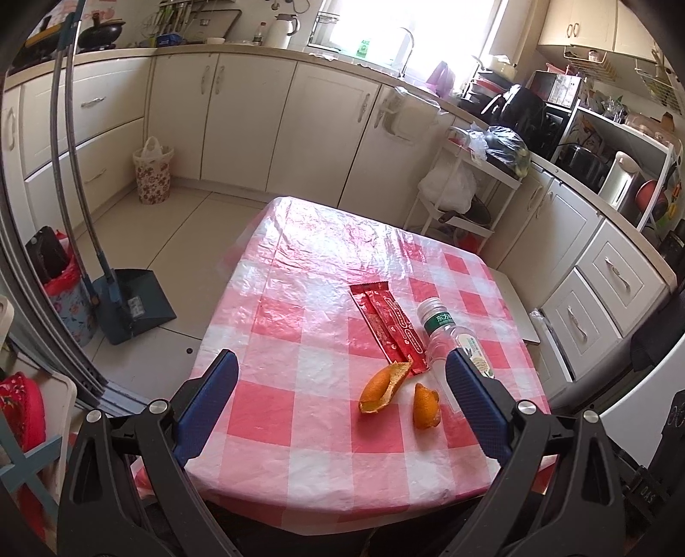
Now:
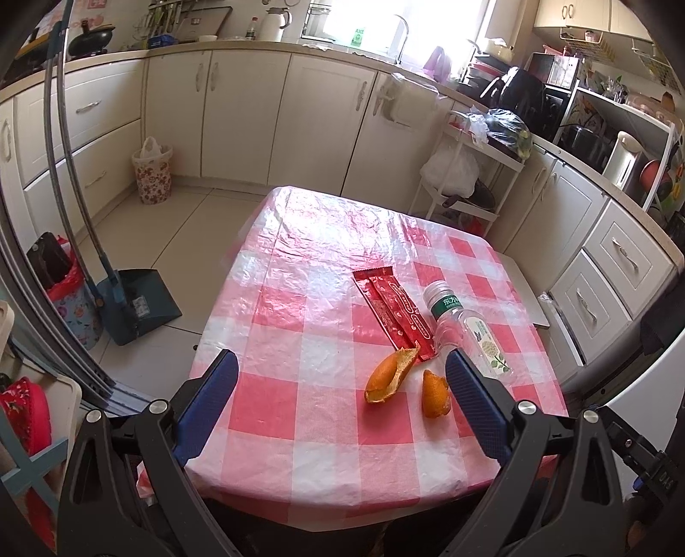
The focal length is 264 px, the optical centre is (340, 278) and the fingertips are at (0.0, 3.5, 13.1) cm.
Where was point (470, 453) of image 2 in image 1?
[458, 463]
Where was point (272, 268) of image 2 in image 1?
[272, 279]
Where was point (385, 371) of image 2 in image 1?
[379, 383]
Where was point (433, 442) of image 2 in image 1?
[423, 452]
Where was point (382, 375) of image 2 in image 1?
[376, 387]
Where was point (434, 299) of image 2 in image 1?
[428, 315]
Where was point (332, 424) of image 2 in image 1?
[326, 433]
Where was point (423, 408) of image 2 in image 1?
[414, 419]
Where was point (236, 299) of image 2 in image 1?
[235, 307]
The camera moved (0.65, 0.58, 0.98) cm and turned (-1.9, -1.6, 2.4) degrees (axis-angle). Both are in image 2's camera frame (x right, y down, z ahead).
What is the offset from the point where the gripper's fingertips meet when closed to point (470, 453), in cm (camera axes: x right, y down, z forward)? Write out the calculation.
In image 1: (458, 463)
Lens distortion: too large to triangulate
Estimated depth ≈ 20.5 cm
Right of the camera ≈ 13.5 cm
Down from the camera ≈ 18.2 cm
Offset = (right, down, depth) − fingertips = (13.5, 18.2, 20.5) − (0.0, 3.5, 13.1) = (13.5, 14.7, 7.4) cm
If I closed now, would that point be between the fingertips? no
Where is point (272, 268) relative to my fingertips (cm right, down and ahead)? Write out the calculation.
In image 1: (272, 279)
Lens distortion: small
Without the rotation = (272, 279) rotated by (1.9, 1.6, -2.4) degrees = (280, 273)
Disparity in x = 280 − 272 = 8 px, too small to triangulate
Estimated depth ≈ 33.2 cm
Right of the camera ≈ -8.7 cm
Down from the camera ≈ -1.3 cm
Offset = (right, down, depth) − fingertips = (-8.7, -1.3, 33.2) − (0.0, 3.5, 13.1) = (-8.7, -4.8, 20.1) cm
If I closed now, would that point be between the fingertips? no
